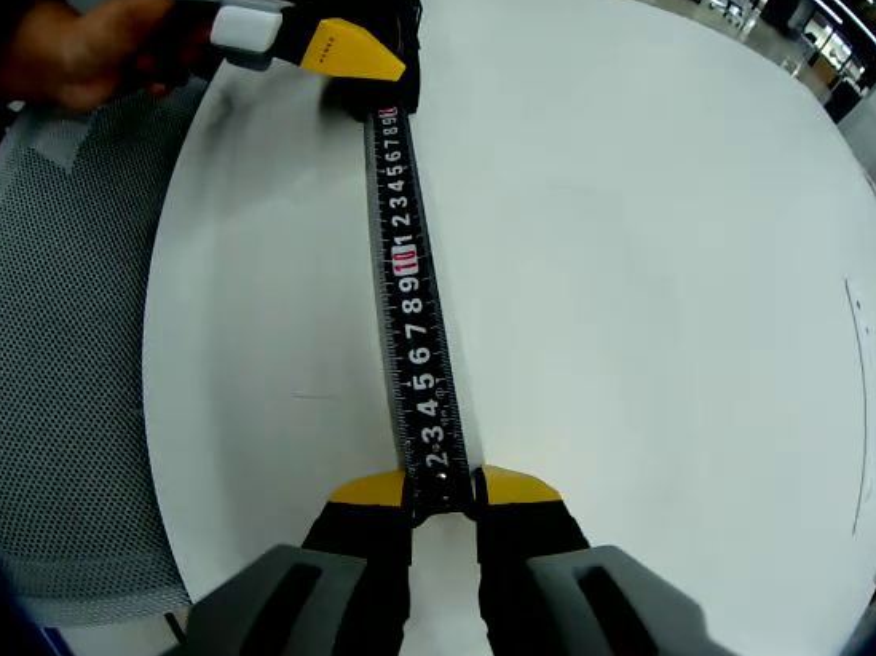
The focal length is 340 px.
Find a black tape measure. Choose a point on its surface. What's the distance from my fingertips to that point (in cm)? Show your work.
Where the fingertips would meet: at (458, 464), depth ≈ 12.5 cm
Black tape measure: at (417, 361), depth ≈ 12.1 cm
Ahead = object depth - fingertip depth = 12.1 - 12.5 = -0.4 cm
Right of the fingertips ≈ -1.5 cm
Down from the fingertips ≈ -4.3 cm
Distance = sqrt(ahead^2 + right^2 + down^2) = sqrt((-0.4)^2 + (-1.5)^2 + (-4.3)^2) = 4.6 cm
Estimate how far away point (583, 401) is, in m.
0.134
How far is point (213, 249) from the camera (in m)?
0.156
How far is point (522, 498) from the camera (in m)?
0.084
